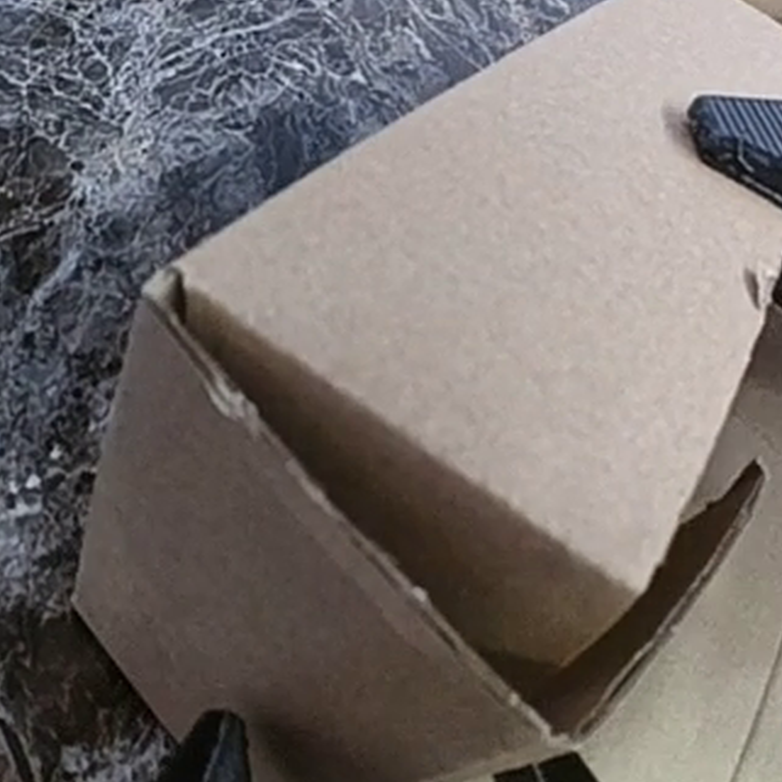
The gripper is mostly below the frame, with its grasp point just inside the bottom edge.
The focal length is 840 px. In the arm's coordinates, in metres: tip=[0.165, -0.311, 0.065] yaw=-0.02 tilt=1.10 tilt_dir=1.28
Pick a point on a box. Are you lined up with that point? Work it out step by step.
Box: at (410, 512)
Where the gripper would land if lowered vertically: (383, 746)
Gap right in the image ≈ -0.017 m (measured parallel to the ground, though from here the point appears right of the landing spot)
Gap up in the image ≈ 0.016 m
Image right, in the arm's axes = (cos(yaw), sin(yaw)) = (cos(-0.02), sin(-0.02)) = (1.000, -0.020)
Image up, in the arm's axes = (-sin(yaw), cos(yaw)) = (0.020, 1.000)
Move = gap right · image right + gap up · image up = -0.017 · (1.000, -0.020) + 0.016 · (0.020, 1.000) = (-0.017, 0.016) m
New position = tip + move = (0.165, -0.311) + (-0.017, 0.016) = (0.148, -0.295) m
Distance to move = √((-0.017)² + 0.016²) = 0.023 m
Lined up (within 0.02 m)? 0.023 ≥ 0.02, so no
